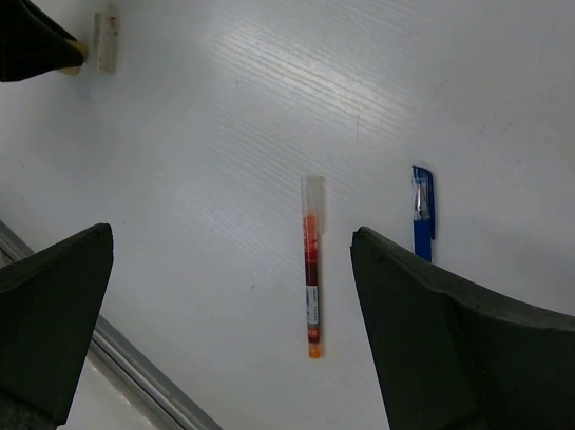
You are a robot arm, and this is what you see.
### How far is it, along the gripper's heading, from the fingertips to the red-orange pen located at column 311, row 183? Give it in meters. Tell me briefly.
Approx. 0.119 meters.

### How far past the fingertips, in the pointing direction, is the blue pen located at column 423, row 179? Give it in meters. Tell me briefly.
About 0.097 meters.

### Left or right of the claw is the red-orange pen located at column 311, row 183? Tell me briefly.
I'd say right.

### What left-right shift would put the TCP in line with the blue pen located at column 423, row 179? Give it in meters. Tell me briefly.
That's 0.122 meters to the right.

